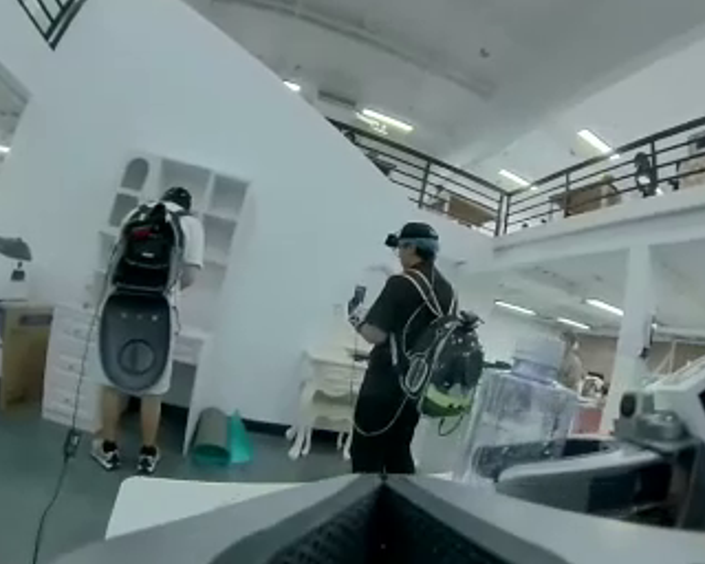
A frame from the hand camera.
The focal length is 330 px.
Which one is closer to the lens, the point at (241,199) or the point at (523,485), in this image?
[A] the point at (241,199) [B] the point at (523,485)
B
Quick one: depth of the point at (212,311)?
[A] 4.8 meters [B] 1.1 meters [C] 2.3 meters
C
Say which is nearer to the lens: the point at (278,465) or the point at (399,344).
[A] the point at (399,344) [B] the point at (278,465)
A
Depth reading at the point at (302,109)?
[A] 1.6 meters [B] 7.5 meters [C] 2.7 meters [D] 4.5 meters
C
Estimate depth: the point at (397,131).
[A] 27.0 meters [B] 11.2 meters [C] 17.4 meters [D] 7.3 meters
D
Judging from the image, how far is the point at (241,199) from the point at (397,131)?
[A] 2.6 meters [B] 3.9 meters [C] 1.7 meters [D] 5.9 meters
D
